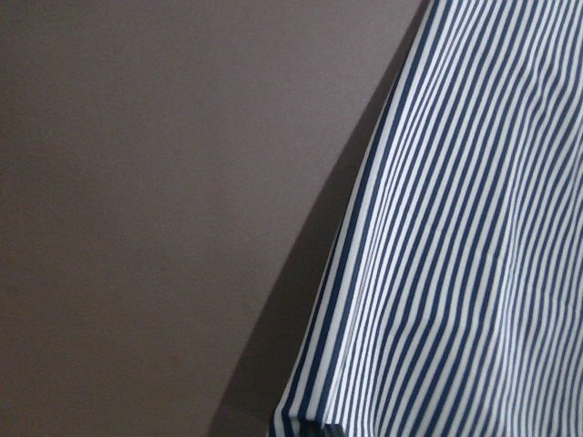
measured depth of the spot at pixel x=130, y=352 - 16.1 cm
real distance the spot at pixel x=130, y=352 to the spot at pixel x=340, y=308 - 8.4 cm
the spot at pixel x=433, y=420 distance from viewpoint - 19.4 cm
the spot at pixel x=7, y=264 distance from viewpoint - 14.9 cm
